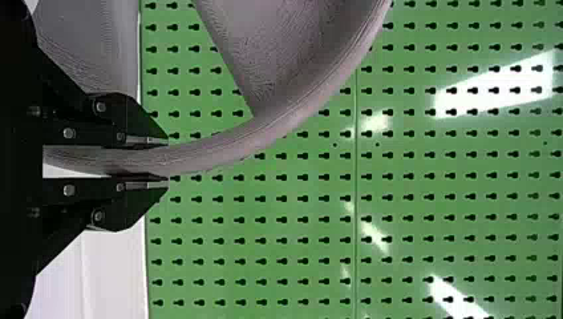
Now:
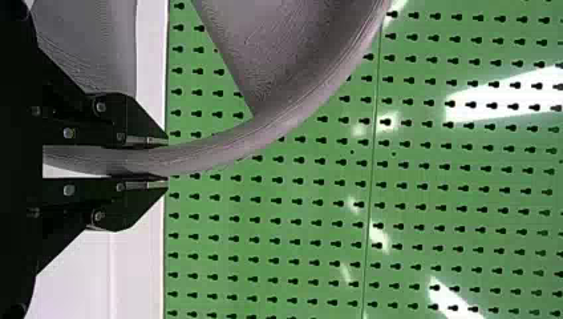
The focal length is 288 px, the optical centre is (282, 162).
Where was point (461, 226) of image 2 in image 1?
[451, 215]
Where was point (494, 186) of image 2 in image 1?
[482, 172]
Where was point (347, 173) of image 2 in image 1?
[330, 167]
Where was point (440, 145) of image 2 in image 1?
[423, 133]
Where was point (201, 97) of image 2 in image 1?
[177, 97]
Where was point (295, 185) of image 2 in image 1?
[279, 182]
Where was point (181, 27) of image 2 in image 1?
[153, 27]
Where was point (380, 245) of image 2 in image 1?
[369, 239]
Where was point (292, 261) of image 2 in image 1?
[280, 260]
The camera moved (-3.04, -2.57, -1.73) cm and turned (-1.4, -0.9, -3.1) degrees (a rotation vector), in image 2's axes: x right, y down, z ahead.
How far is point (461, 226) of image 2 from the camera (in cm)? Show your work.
In image 1: (451, 215)
Lens distortion: small
Corrected for the turn = (451, 215) rotated by (1.4, 0.9, 3.1) degrees = (453, 217)
Disparity in y = 217 - 226 = -9 px, too small to triangulate
Estimated depth: about 68.9 cm
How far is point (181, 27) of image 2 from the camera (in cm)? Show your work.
In image 1: (153, 27)
Lens distortion: small
Corrected for the turn = (153, 27) rotated by (1.4, 0.9, 3.1) degrees = (165, 13)
Disparity in x = 165 - 181 = -16 px
Pixels from centre = 165 - 282 = -117 px
Depth = (focal length * move right - pixels from centre * move ahead) / disparity = (288 * (-3.04) - (-117) * (-1.73)) / (-16) = (-875.52 - 202.41) / (-16) = -1077.93 / (-16) = 67.4 cm
